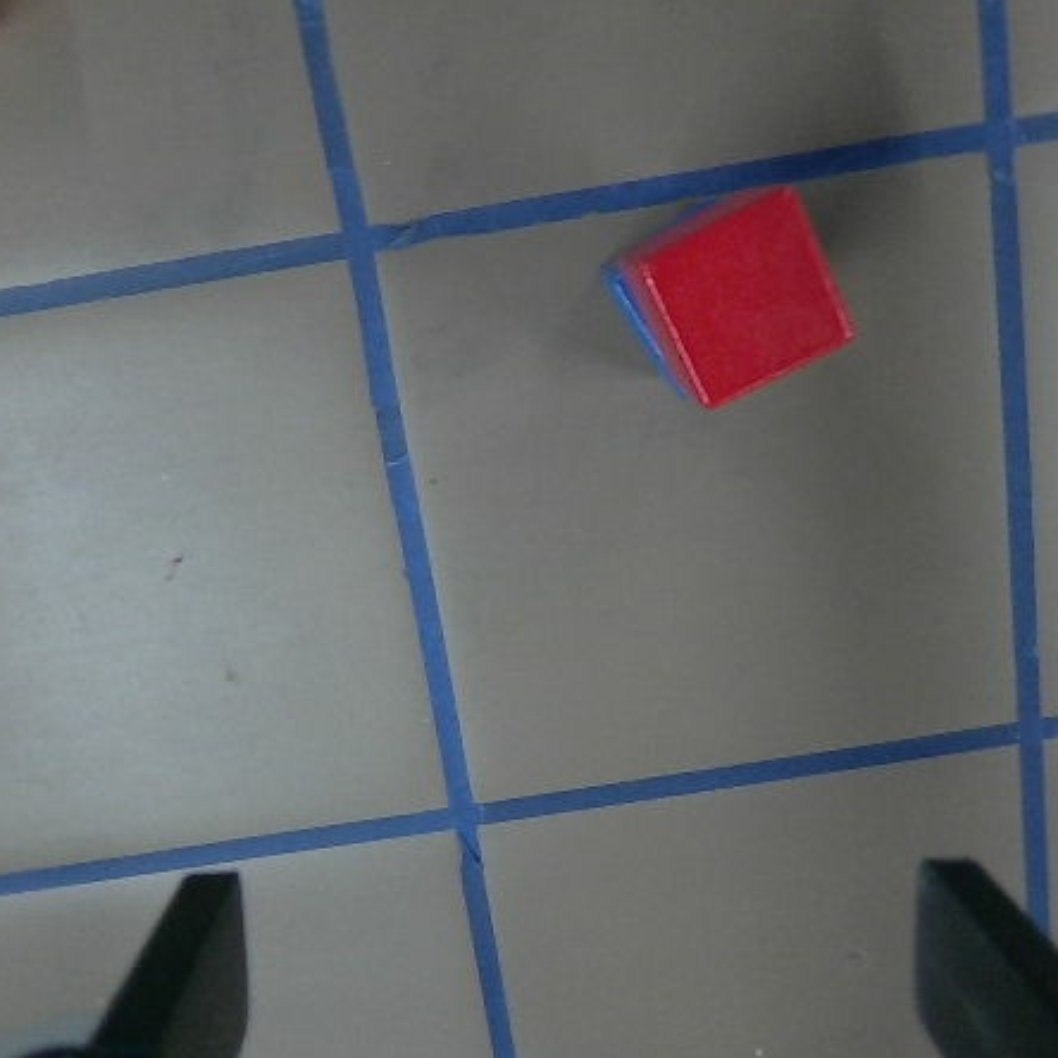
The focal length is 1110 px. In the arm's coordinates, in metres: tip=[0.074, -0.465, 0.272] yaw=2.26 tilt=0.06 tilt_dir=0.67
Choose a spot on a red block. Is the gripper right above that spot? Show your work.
Red block: pixel (737, 299)
Where the gripper would land: (523, 517)
Offset right in the image ~ 0.059 m
Offset up in the image ~ 0.082 m
Image right, in the arm's axes = (cos(yaw), sin(yaw)) = (cos(2.26), sin(2.26)) = (-0.636, 0.772)
Image up, in the arm's axes = (-sin(yaw), cos(yaw)) = (-0.772, -0.636)
Move = offset right * image right + offset up * image up = 0.059 * (-0.636, 0.772) + 0.082 * (-0.772, -0.636) = (-0.101, -0.007) m
Goal = tip + move = (0.074, -0.465) + (-0.101, -0.007) = (-0.027, -0.472) m
Length of the move = sqrt((-0.101)**2 + (-0.007)**2) = 0.101 m
Lined up (within 0.02 m)? 0.101 >= 0.02, so no
